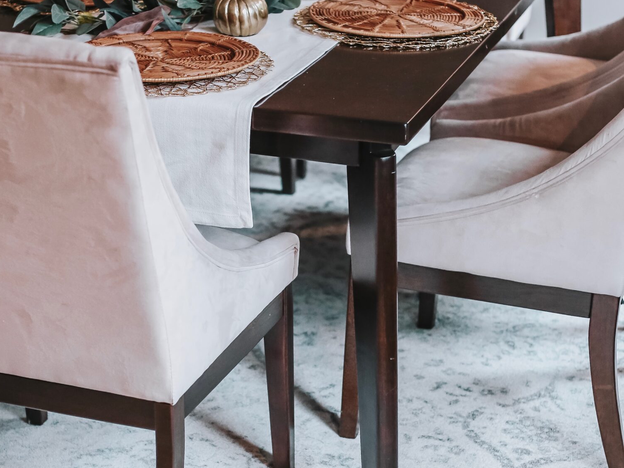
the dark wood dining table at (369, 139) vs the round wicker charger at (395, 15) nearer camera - the dark wood dining table
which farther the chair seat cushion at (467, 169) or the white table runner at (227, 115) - the chair seat cushion
